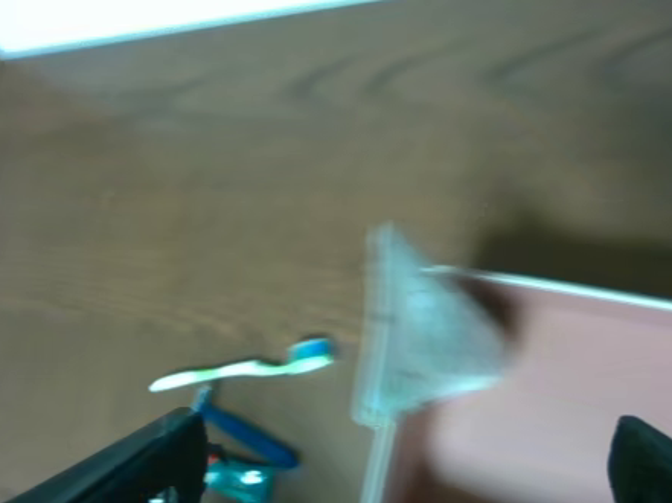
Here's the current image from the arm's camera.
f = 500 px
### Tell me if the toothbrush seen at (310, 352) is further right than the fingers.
nope

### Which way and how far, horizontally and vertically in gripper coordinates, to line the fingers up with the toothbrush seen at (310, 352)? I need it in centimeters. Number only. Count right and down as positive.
(-8.1, 16.8)

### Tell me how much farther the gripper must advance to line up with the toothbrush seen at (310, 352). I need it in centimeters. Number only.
28.6

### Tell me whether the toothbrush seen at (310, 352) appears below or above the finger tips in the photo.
above

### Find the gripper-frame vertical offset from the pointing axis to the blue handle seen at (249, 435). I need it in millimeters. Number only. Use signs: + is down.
236

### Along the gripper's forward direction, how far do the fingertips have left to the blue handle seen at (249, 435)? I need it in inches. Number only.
10.2

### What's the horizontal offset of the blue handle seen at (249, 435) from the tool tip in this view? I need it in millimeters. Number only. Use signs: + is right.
-135

